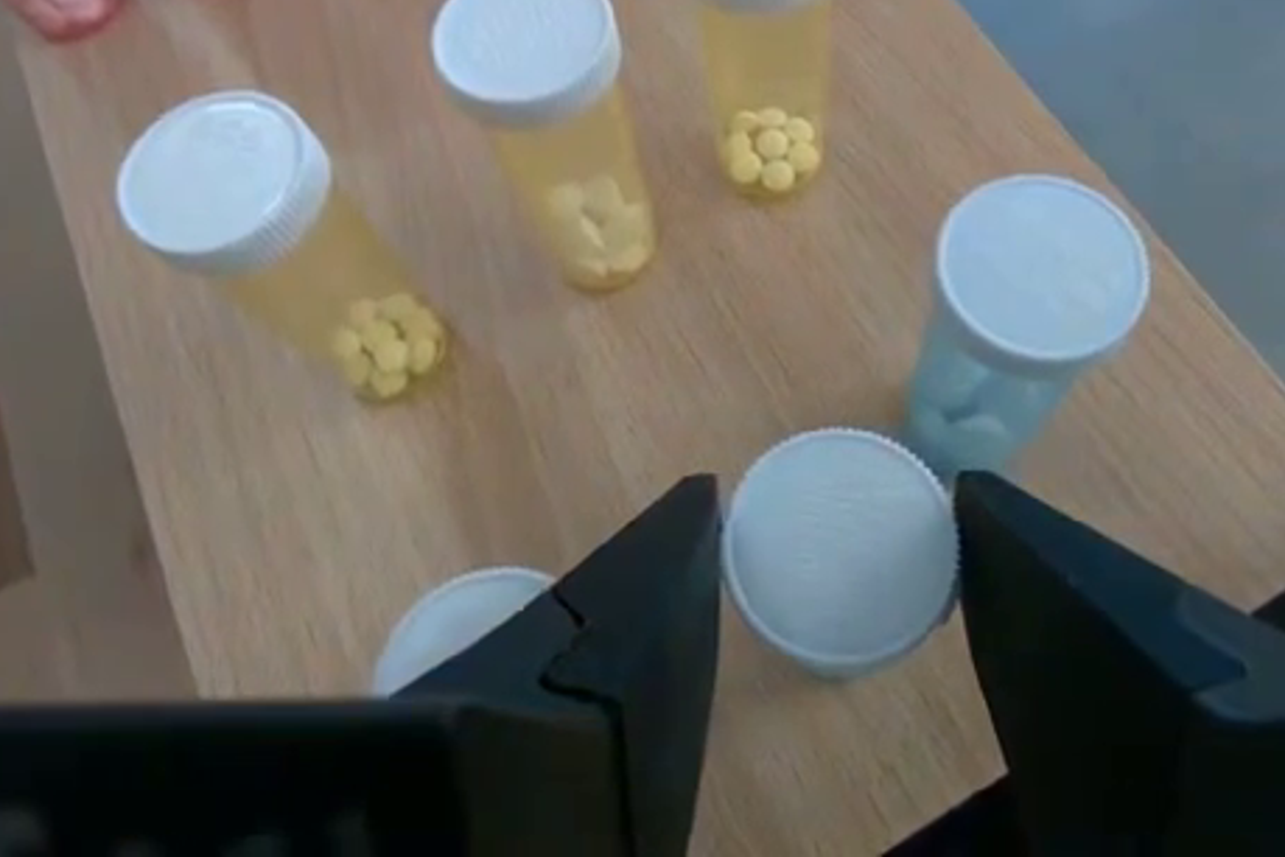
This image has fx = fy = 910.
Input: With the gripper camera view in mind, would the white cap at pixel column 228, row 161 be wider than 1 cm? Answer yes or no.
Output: yes
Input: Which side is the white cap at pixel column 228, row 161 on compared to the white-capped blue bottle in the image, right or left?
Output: left
